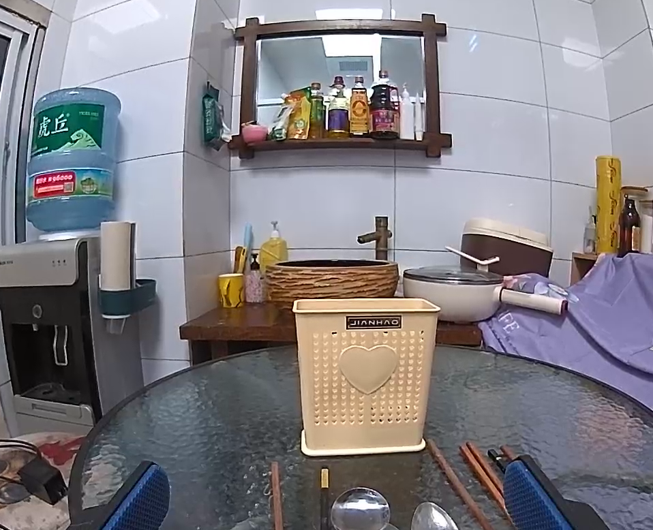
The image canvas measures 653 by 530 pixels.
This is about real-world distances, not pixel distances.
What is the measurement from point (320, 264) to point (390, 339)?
994 mm

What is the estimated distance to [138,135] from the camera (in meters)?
1.12

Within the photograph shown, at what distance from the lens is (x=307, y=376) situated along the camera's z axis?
0.40 m

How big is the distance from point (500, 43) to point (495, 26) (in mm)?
83

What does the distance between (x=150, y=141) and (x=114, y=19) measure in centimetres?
52.6

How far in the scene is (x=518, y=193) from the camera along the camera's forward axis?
4.694 feet

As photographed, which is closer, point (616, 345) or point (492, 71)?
point (616, 345)

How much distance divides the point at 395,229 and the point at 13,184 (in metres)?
1.29

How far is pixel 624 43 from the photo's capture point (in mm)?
1160

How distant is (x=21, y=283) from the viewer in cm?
87.1

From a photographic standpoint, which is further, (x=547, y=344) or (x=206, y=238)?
(x=206, y=238)

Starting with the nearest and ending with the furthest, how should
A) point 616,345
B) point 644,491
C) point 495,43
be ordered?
point 644,491
point 616,345
point 495,43

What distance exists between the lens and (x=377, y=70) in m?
1.45

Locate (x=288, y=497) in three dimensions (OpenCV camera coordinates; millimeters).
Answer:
(-35, 205, 329)

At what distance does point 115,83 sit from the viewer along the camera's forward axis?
1.12 m

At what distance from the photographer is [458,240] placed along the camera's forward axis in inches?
57.55

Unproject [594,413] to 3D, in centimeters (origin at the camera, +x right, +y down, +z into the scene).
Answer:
(38.0, 19.4, 47.5)
